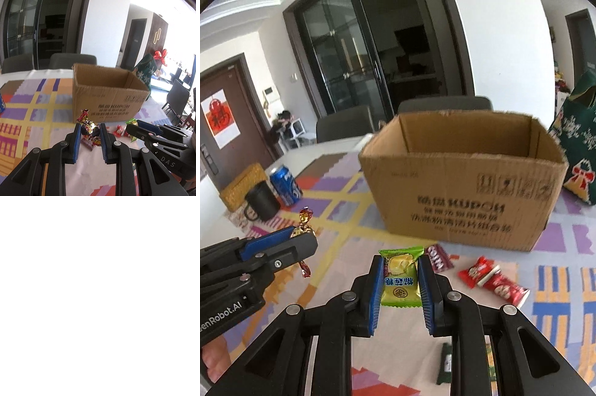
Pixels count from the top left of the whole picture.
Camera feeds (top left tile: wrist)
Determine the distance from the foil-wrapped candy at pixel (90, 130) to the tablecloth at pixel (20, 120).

Approx. 0.291 meters

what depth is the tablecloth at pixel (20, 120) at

Approx. 0.235 meters

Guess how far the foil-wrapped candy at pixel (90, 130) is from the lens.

Approx. 0.112 meters

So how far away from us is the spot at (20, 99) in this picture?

Approx. 0.308 meters

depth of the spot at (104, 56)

Approx. 1.349 meters

